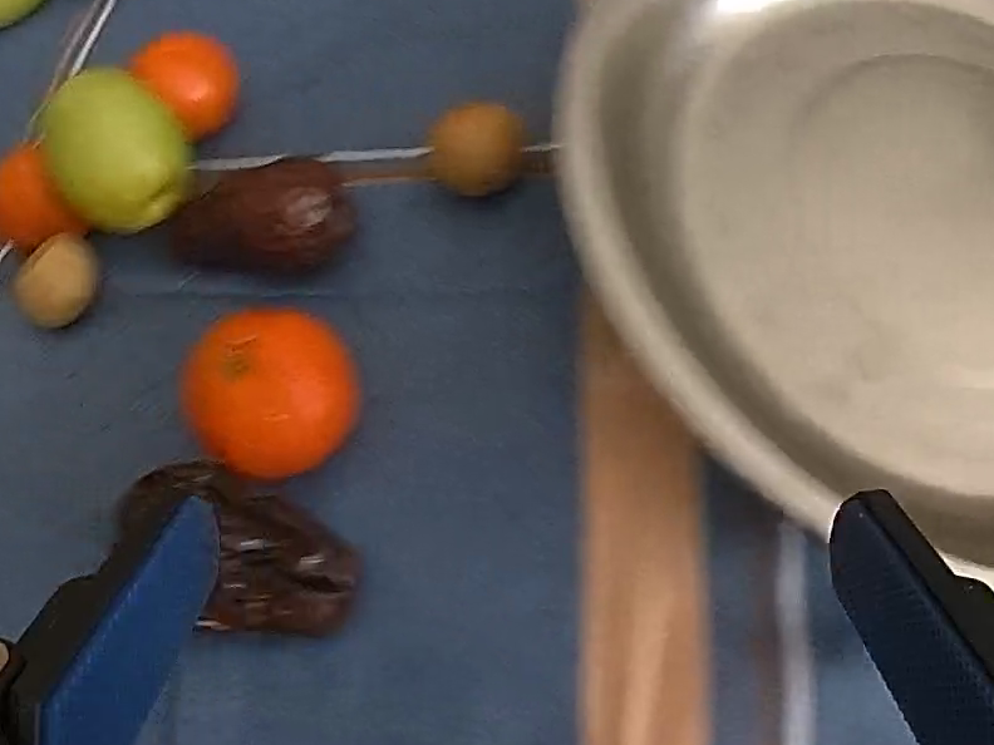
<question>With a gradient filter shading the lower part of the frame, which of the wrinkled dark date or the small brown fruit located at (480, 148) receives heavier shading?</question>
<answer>the wrinkled dark date</answer>
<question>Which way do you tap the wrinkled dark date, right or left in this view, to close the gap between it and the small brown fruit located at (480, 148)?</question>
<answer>right</answer>
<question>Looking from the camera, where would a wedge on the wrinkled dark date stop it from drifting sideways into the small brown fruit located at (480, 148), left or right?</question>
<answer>right</answer>
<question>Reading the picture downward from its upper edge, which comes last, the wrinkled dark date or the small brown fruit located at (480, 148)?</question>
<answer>the wrinkled dark date</answer>
